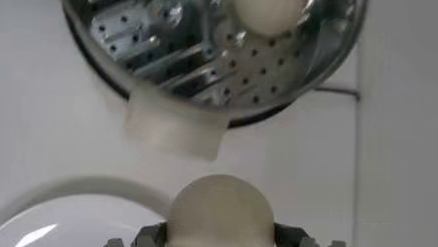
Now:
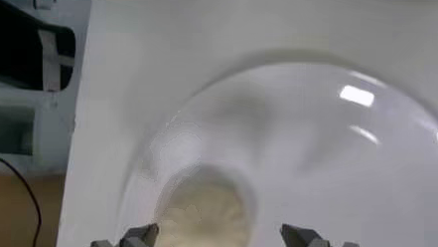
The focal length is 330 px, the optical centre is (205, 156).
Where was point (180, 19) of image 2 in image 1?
[13, 150]
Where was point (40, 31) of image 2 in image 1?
out of view
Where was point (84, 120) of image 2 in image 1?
out of view
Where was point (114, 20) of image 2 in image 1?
out of view
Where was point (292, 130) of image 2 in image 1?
[89, 238]
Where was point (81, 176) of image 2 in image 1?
out of view
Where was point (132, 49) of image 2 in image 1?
out of view
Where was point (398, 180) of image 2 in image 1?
out of view
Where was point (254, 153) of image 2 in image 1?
out of view
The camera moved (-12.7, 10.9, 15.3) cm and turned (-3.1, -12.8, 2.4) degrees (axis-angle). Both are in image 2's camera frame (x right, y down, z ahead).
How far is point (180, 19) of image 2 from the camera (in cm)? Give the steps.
Same point in image 1: (13, 150)
Lens distortion: small
With the camera's turn undone = (13, 150) rotated by (3.1, 12.8, -2.4) degrees = (101, 139)
Disparity in y = 139 - 19 = 120 px
Pixels from centre = 139 - 156 = -17 px
Depth = (focal length * move down - pixels from centre * move ahead) / disparity = (330 * 10.9 - (-17) * 15.3) / 120 = (3597 - (-260.1)) / 120 = 3857.1 / 120 = 32.1 cm
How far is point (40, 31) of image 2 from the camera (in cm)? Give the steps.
Same point in image 1: out of view, so can't triangulate
Depth ~ 80.6 cm
